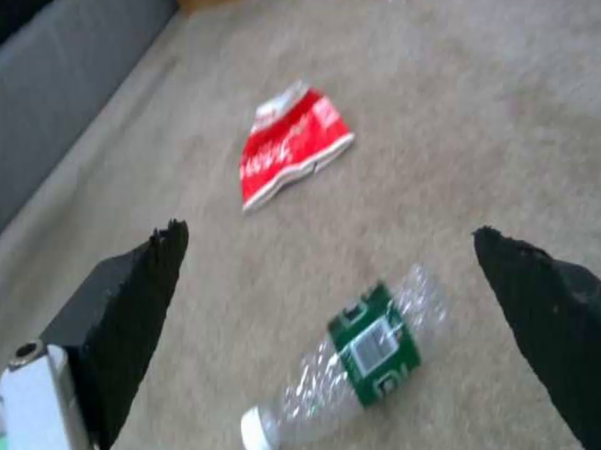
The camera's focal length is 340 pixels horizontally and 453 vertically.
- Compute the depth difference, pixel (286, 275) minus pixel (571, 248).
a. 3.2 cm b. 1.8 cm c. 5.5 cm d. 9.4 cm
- d
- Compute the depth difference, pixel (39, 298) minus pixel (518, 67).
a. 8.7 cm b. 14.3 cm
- a
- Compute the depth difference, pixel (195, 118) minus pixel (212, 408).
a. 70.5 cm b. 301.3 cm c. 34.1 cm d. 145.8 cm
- c
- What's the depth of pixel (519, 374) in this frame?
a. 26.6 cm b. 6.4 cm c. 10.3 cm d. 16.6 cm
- a
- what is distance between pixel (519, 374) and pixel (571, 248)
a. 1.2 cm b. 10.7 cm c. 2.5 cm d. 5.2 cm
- b
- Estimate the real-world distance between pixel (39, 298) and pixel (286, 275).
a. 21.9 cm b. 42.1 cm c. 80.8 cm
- b
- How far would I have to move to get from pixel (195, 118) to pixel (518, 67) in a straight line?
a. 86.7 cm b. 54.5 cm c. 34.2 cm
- b
